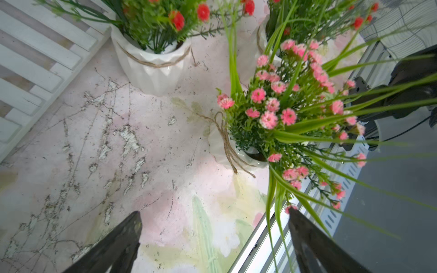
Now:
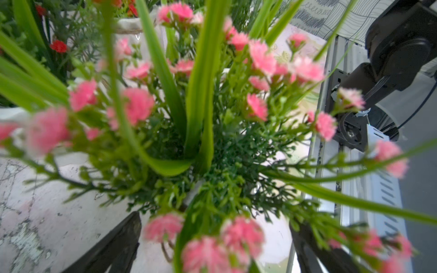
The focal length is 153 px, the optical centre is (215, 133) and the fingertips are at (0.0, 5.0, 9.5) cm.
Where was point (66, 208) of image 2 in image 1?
[150, 124]
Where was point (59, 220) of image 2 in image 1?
[147, 131]
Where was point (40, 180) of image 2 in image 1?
[132, 99]
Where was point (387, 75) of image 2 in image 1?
[393, 105]
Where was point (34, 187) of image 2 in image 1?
[129, 104]
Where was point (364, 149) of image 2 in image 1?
[348, 149]
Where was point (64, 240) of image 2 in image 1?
[151, 144]
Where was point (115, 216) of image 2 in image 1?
[180, 139]
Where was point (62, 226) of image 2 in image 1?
[149, 135]
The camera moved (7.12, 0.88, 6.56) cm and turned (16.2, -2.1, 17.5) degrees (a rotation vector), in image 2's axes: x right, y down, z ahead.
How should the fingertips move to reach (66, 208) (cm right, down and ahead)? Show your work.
Same point in image 1: (150, 124)
Lens distortion: small
Corrected for the turn = (150, 124) rotated by (-16.2, 2.1, -17.5) degrees = (161, 187)
Shift in x = 161 - 66 = 95 px
Pixels from centre = 161 - 215 = -54 px
Depth = (focal length × move right - pixels from centre × move ahead) / shift = (153 × 7.12 - (-54) × 6.56) / 95 = (1089.36 - (-354.24)) / 95 = 1443.6 / 95 = 15.2 cm
Right of the camera ≈ -14.9 cm
Down from the camera ≈ 7.1 cm
Offset = (right, down, depth) - fingertips = (-14.9, 7.1, 15.2) - (0.0, 5.0, 9.5) = (-14.9, 2.1, 5.7) cm
Is that point where the fingertips would close? no
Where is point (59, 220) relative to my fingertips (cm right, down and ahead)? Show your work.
Same point in image 1: (147, 131)
Lens distortion: small
Corrected for the turn = (147, 131) rotated by (-16.2, 2.1, -17.5) degrees = (159, 195)
Shift in x = 159 - 59 = 100 px
Pixels from centre = 159 - 215 = -56 px
Depth = (focal length × move right - pixels from centre × move ahead) / shift = (153 × 7.12 - (-56) × 6.56) / 100 = (1089.36 - (-367.36)) / 100 = 1456.72 / 100 = 14.6 cm
Right of the camera ≈ -15.0 cm
Down from the camera ≈ 7.8 cm
Offset = (right, down, depth) - fingertips = (-15.0, 7.8, 14.6) - (0.0, 5.0, 9.5) = (-15.0, 2.8, 5.1) cm
Is that point where the fingertips would close? no
